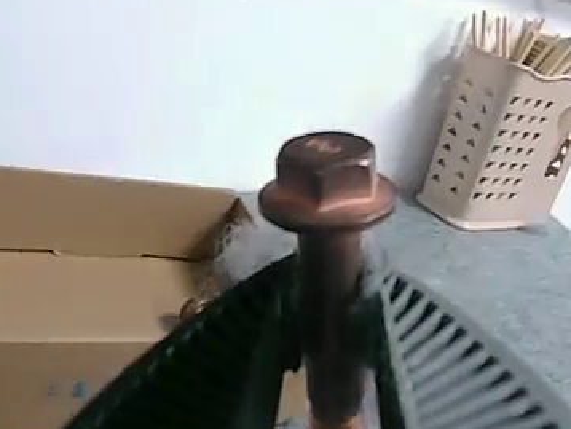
Input: depth of the surface at (278, 118)
Round it.
Output: 59 centimeters
Input: The surface at (401, 176) and the surface at (405, 338): which one is nearer to the camera?
Output: the surface at (405, 338)
Input: Next, the distance between the surface at (268, 281) and the surface at (278, 118). Round it.
Output: 48 centimeters
Input: whats closer to the camera the surface at (219, 174) or the surface at (268, 281)
Output: the surface at (268, 281)
Input: Need the farther of the surface at (434, 56) and the surface at (201, 145) from the camera.
Output: the surface at (434, 56)
Input: Length of the straight line joining the surface at (434, 56) and the surface at (401, 176)? Round it.
Output: 12 centimeters
Input: How far is the surface at (201, 145) away from the surface at (405, 338)? Round it.
Output: 47 centimeters
